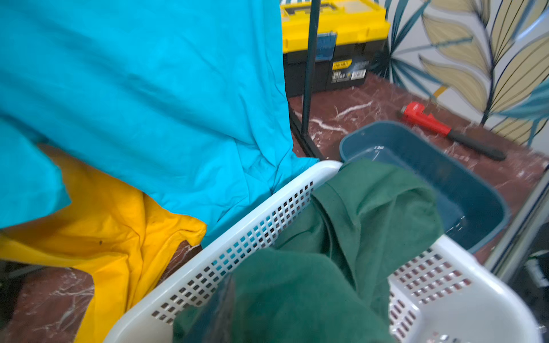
Getting the TCP in line with the white basket located at (x=452, y=304) takes two hundred twelve millimetres right and one hundred forty-seven millimetres down.
Along the gripper's pointing direction, the white basket located at (x=452, y=304) lies ahead of the fingertips by seventy-four millimetres.
